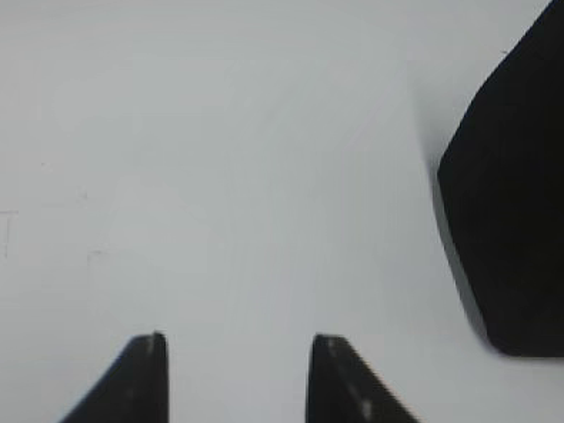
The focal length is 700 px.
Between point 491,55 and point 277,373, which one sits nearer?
point 277,373

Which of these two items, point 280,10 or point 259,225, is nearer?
point 259,225

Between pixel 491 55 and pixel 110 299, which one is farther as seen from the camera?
pixel 491 55

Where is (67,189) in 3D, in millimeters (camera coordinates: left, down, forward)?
(148, -15, 476)

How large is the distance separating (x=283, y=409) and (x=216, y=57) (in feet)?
1.039

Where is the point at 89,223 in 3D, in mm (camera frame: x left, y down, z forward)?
(129, 8, 459)

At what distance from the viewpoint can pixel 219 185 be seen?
49.5cm

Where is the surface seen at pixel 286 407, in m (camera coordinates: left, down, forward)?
(-0.002, 0.108, 0.390)

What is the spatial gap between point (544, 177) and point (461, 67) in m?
0.257

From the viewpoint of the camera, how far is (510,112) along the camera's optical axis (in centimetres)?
40.9

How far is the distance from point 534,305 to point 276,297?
14.7cm

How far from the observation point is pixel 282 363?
0.408m

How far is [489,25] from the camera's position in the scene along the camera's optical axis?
66.0cm

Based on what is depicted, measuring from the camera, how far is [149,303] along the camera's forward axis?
0.425 m

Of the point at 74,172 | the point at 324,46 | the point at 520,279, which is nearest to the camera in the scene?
the point at 520,279

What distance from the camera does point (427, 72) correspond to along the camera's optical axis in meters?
0.605

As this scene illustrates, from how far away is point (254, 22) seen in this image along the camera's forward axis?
627mm

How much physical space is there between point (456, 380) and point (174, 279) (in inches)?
6.96

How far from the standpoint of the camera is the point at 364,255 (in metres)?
0.468

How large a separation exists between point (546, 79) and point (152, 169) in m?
0.263

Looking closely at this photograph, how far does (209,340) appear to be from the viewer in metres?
0.412

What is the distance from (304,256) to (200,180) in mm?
95

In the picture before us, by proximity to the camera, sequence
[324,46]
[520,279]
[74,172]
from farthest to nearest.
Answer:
[324,46], [74,172], [520,279]
